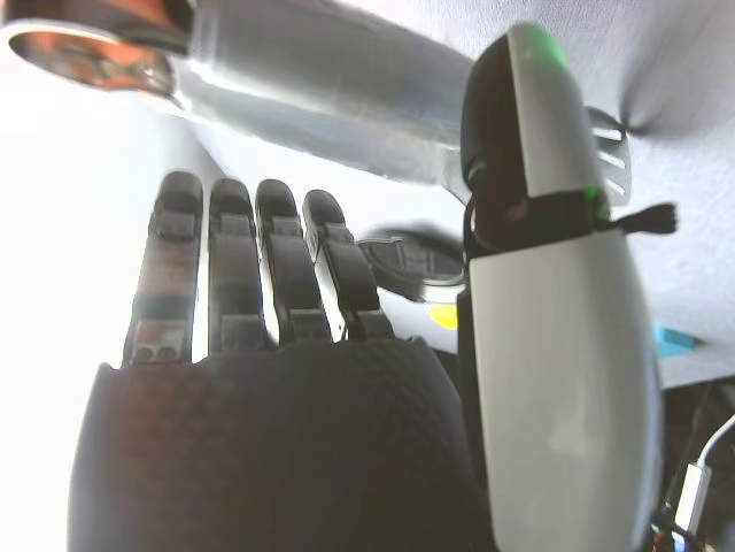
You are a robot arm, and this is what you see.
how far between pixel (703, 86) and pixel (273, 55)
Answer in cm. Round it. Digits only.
19
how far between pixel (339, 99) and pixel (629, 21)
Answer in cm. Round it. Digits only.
14
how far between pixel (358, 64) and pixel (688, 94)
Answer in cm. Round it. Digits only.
16
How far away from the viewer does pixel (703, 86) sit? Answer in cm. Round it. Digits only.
15
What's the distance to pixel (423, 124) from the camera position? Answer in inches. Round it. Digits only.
4
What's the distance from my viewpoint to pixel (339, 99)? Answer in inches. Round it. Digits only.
4
